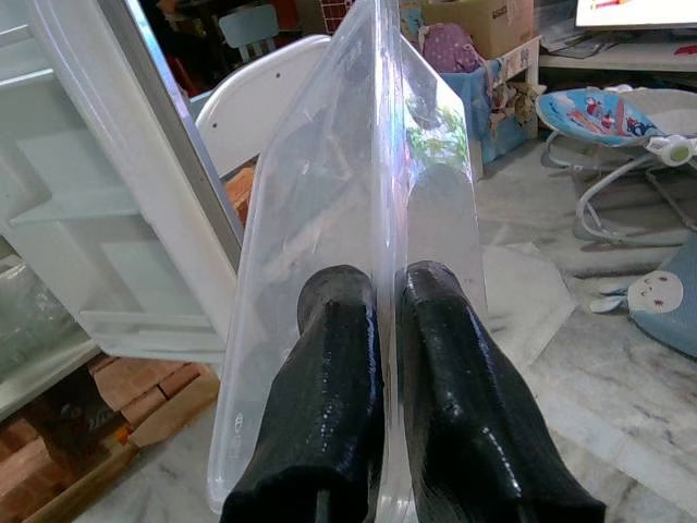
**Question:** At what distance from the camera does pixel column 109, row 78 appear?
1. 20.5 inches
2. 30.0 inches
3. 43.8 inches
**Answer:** 1

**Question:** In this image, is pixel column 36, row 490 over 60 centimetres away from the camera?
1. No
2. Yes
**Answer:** 2

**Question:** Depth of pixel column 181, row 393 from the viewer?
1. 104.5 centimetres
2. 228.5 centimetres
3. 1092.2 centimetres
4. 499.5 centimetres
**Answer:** 1

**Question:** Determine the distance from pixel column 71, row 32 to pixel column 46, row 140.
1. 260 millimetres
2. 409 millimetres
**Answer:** 1

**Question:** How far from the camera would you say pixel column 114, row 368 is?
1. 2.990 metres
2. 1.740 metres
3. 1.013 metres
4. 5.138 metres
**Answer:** 3

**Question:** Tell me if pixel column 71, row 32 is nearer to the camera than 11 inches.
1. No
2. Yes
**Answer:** 1

